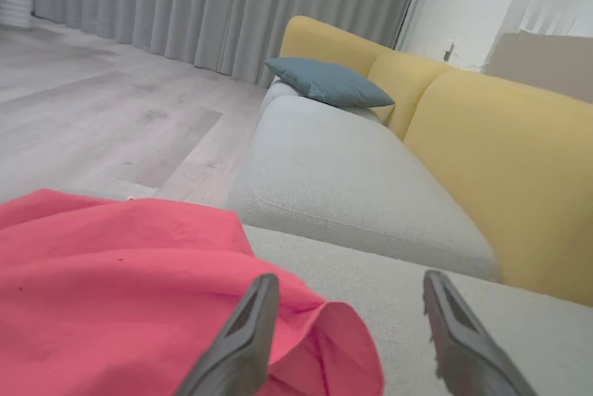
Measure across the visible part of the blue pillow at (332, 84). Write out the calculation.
Physical span: about 64.5 cm
Endpoints: (265, 63), (393, 103)
Apparent span = sqrt((393 - 265)^2 + (103 - 63)^2) = 134 px
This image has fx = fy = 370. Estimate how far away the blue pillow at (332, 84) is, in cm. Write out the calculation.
Distance from the camera = focal length * physical span / apparent span = 370 * 64.5 / 134 = 178.1 cm
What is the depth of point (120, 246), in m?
0.229
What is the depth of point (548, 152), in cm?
78.3
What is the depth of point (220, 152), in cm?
169.7
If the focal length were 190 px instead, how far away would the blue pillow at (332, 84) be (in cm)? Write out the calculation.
Distance from the camera = focal length * physical span / apparent span = 190 * 64.5 / 134 = 91.5 cm
